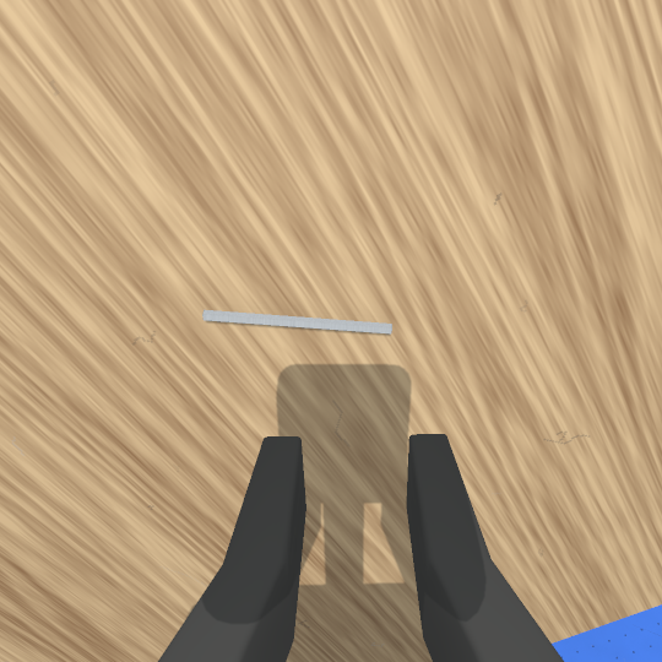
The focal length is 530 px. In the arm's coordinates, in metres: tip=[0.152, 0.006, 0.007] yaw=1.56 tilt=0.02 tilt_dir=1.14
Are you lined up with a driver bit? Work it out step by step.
Driver bit: at (297, 321)
Where the gripper would land: (350, 334)
Error right in the image: about -0.015 m
Error up in the image: about 0.006 m
Image right, in the arm's axes = (cos(yaw), sin(yaw)) = (cos(1.56), sin(1.56)) = (0.011, 1.000)
Image up, in the arm's axes = (-sin(yaw), cos(yaw)) = (-1.000, 0.011)
Move = error right * image right + error up * image up = -0.015 * (0.011, 1.000) + 0.006 * (-1.000, 0.011) = (-0.006, -0.015) m
Goal = tip + move = (0.152, 0.006) + (-0.006, -0.015) = (0.146, -0.009) m
Length of the move = sqrt((-0.006)^2 + (-0.015)^2) = 0.016 m
Lined up (within 0.02 m)? 0.016 < 0.02, so yes
